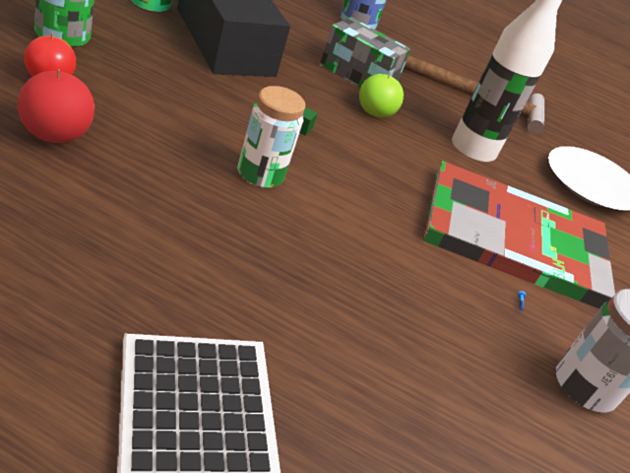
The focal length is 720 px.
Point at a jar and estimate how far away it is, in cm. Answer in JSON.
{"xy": [271, 136], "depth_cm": 84.8}
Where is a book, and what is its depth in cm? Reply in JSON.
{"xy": [520, 235], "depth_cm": 94.6}
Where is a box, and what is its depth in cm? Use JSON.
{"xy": [362, 52], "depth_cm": 115.0}
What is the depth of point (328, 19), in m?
1.354
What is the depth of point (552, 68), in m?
1.488
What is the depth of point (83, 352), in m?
0.646
